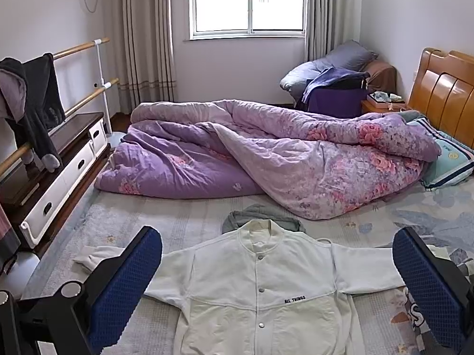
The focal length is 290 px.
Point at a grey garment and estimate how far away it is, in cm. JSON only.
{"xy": [263, 215], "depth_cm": 85.9}
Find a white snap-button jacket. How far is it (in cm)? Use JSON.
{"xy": [263, 312], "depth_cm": 55.7}
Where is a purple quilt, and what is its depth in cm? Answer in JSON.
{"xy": [277, 160], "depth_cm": 95.4}
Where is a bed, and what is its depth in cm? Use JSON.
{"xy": [167, 235], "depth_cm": 76.1}
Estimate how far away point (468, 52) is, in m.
1.141
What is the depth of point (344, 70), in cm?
205.0
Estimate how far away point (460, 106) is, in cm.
114.0
